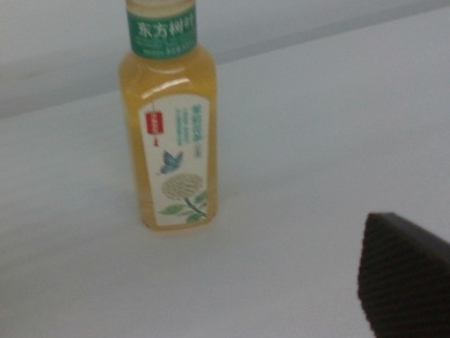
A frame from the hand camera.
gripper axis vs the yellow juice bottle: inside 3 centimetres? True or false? true
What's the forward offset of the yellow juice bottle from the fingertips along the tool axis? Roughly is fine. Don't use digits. twenty centimetres
